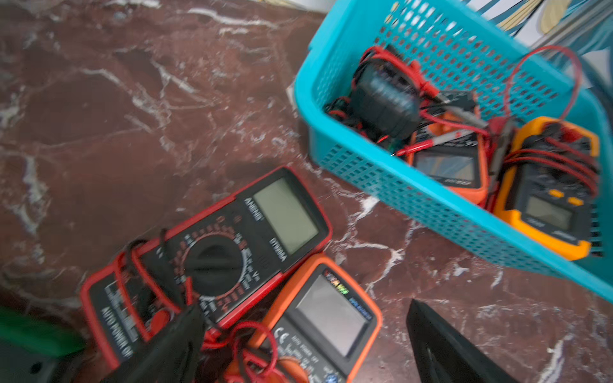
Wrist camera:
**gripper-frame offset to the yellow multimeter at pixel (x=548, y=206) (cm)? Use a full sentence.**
The gripper should go 24.5 cm to the right, 2.3 cm down and 12.4 cm forward.

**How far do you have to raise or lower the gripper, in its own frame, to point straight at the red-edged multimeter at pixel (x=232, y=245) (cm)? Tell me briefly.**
Move the gripper 3.2 cm down.

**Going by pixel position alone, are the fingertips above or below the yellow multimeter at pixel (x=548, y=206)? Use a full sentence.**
In the image, the fingertips are below the yellow multimeter at pixel (x=548, y=206).

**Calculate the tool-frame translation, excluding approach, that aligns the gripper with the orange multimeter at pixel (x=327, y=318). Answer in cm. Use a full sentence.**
It's 1.8 cm to the right and 7.7 cm down in the gripper's frame.

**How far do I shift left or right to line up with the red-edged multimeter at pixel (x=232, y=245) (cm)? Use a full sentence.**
The side offset from the fingertips to the red-edged multimeter at pixel (x=232, y=245) works out to 6.1 cm to the left.

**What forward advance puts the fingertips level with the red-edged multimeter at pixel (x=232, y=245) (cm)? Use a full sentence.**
Moving straight along its axis, the tool tip reaches the level of the red-edged multimeter at pixel (x=232, y=245) after 7.9 cm.

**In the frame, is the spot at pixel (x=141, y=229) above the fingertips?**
Yes.

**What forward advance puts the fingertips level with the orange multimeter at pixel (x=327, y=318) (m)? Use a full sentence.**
For the fingertips to be even with the orange multimeter at pixel (x=327, y=318), the arm must advance 0.049 m.

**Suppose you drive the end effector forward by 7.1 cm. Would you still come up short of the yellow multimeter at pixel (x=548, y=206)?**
Yes

